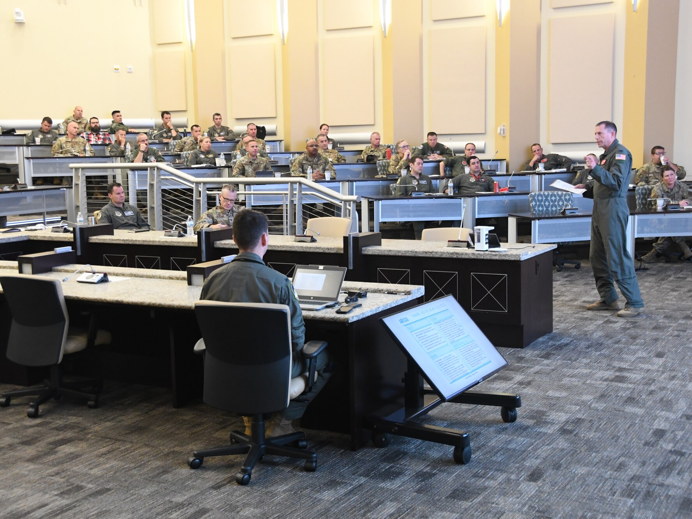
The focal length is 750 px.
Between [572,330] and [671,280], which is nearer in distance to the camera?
[572,330]

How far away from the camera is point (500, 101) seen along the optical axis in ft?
44.5

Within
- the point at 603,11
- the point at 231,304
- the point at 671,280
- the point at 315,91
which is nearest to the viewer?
the point at 231,304

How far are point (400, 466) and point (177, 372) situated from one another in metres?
1.54

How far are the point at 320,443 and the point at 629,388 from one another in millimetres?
1949

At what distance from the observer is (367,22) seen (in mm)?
14493

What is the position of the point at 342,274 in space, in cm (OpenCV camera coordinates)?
(-2, 8, 387)

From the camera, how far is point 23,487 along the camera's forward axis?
10.7 ft

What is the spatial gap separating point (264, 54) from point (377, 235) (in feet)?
34.0

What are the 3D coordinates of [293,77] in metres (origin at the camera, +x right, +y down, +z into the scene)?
(-1.05, -3.65, 15.05)

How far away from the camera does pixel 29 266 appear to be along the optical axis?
5075 millimetres

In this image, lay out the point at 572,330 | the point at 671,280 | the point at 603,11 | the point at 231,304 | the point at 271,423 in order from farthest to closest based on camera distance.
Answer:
the point at 603,11 > the point at 671,280 > the point at 572,330 > the point at 271,423 > the point at 231,304

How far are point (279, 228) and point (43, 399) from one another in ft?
19.4

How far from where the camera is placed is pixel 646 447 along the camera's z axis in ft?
11.7

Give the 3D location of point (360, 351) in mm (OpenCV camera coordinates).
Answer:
(72, 447, 3654)

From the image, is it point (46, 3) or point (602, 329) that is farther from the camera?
point (46, 3)

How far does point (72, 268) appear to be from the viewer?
5.14m

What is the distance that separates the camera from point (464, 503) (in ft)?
9.93

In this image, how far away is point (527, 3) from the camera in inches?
516

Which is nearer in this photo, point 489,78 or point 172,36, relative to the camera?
point 489,78

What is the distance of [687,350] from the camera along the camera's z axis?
5298mm

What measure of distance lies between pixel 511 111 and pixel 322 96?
3917 mm

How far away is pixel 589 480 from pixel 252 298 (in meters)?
1.64
